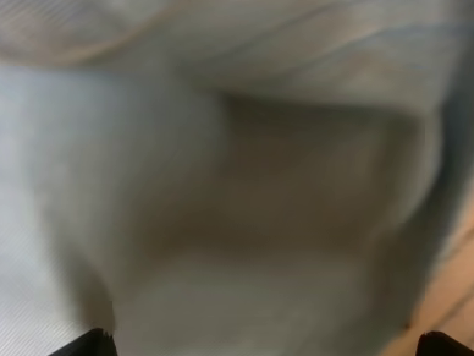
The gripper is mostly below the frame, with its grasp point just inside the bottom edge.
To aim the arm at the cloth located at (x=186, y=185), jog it 18 mm left and 38 mm up.
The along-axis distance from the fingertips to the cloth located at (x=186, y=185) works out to 13 mm.
